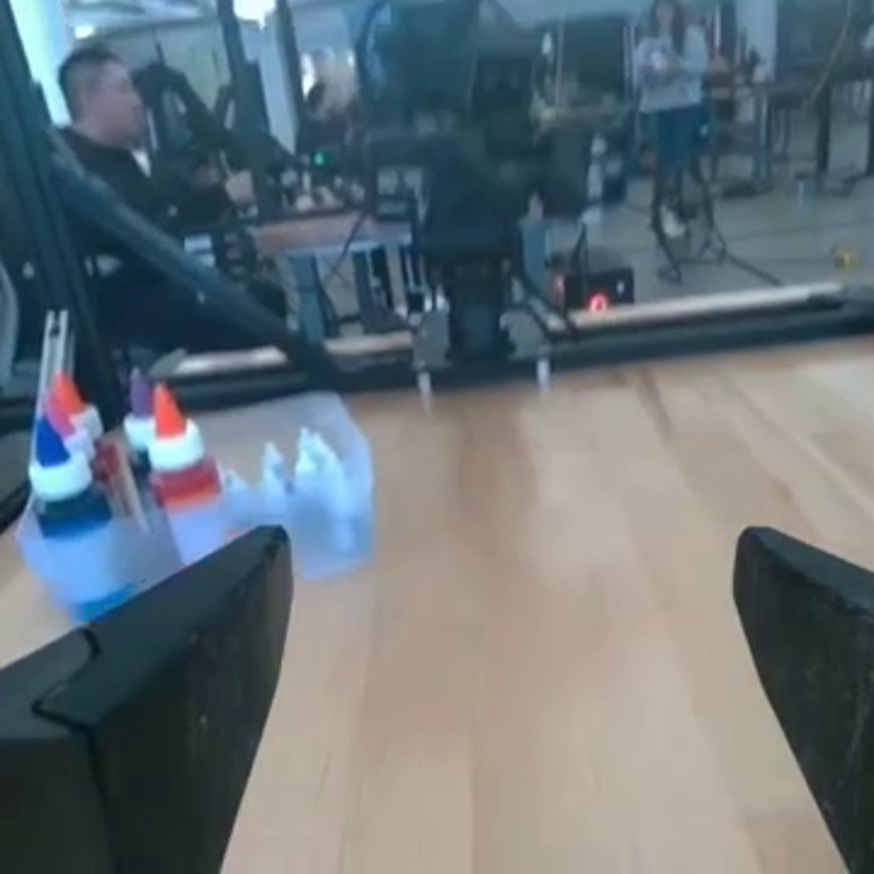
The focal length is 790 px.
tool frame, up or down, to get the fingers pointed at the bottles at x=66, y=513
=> down
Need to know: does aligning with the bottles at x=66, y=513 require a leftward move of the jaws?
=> yes
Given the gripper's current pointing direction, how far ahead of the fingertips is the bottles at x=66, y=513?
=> 25.5 cm
